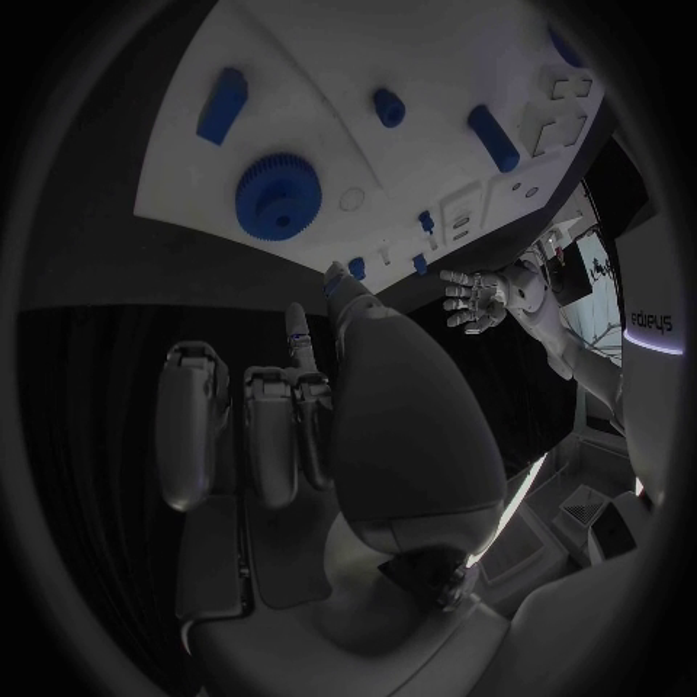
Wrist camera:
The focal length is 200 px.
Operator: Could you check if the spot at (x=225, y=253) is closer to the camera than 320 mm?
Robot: yes
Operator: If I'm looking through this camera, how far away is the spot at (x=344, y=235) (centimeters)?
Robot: Roughly 19.9 cm from the viewpoint.
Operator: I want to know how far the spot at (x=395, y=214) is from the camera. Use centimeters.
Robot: 19.0 cm from the camera.
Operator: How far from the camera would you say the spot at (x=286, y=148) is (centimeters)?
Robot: About 9.5 cm.
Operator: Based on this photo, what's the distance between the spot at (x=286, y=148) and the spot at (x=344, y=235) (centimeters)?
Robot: Estimated: 11.1 cm.
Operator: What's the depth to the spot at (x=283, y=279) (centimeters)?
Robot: Looks like 24.3 cm.
